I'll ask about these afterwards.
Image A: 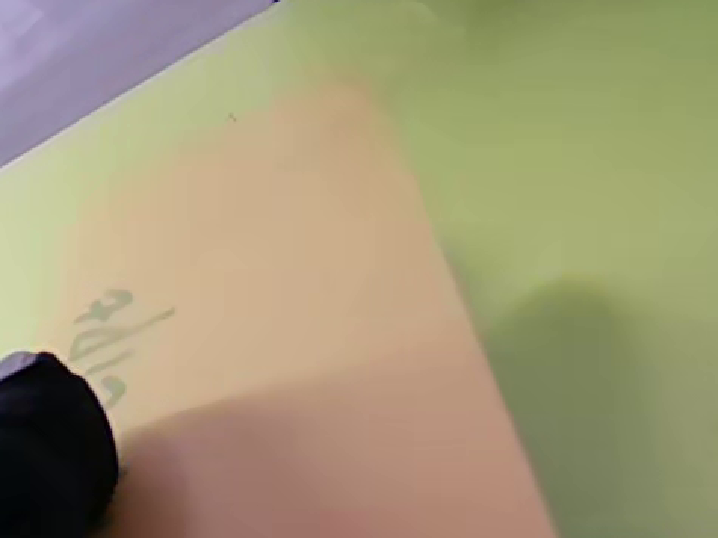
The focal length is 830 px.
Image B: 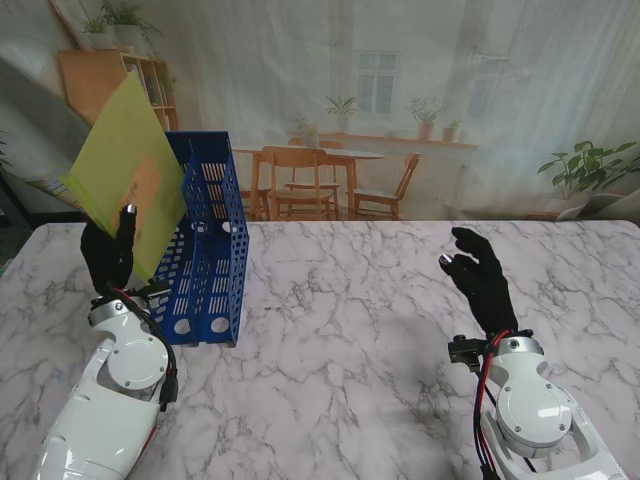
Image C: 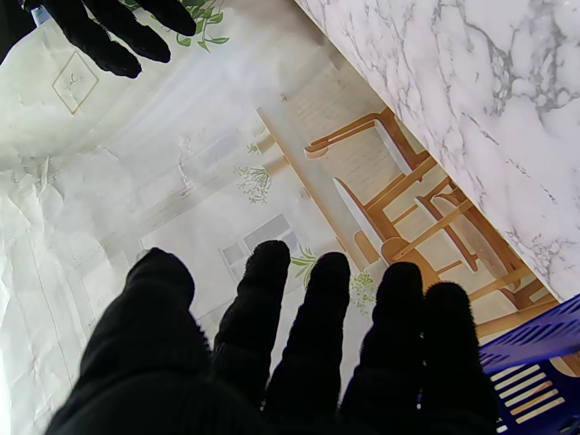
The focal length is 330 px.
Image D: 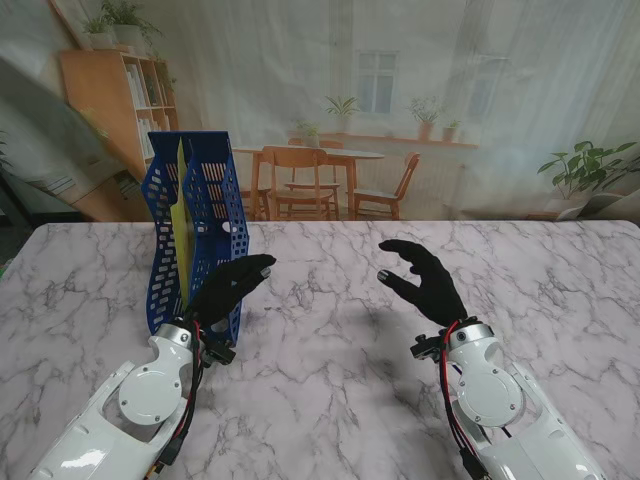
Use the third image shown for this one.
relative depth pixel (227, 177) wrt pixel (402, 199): 11 cm.
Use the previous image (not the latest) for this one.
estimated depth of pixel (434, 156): 46 cm.
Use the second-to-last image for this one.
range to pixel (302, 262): 63 cm.
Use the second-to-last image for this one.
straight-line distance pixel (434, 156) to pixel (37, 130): 97 cm.
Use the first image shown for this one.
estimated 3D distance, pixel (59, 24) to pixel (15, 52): 4 cm.
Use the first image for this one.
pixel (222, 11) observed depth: 57 cm.
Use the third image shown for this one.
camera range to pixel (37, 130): 87 cm.
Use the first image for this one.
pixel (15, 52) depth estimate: 56 cm.
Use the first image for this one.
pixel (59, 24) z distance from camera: 55 cm.
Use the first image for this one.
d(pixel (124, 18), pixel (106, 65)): 4 cm.
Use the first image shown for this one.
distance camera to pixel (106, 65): 57 cm.
